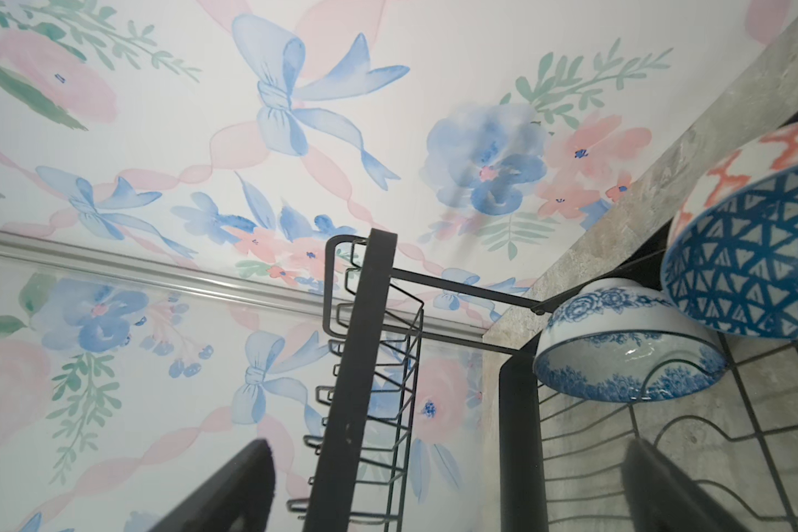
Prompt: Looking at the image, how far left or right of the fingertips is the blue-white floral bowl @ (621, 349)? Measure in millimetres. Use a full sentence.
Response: Seen from the wrist camera, the blue-white floral bowl @ (621, 349) is offset from the fingertips by 143 mm right.

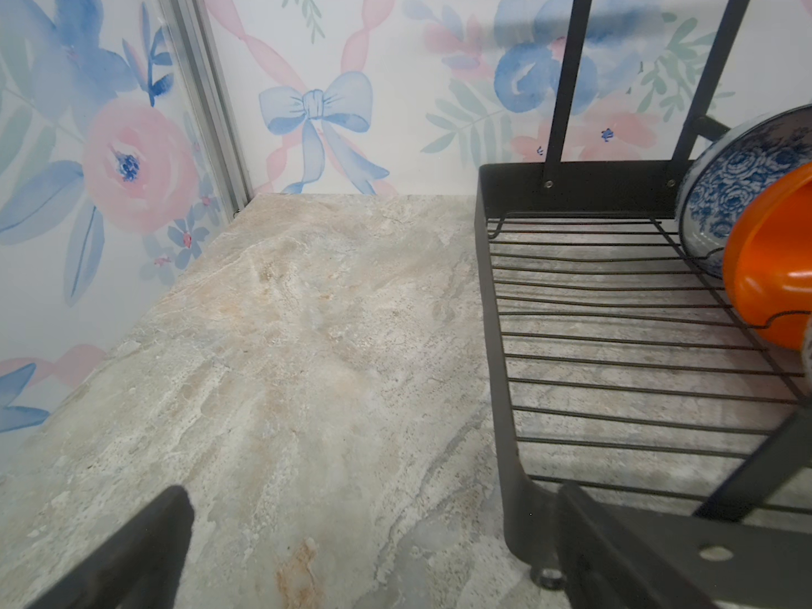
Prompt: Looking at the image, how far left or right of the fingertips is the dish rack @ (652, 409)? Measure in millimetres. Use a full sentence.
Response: Seen from the wrist camera, the dish rack is offset from the fingertips by 165 mm right.

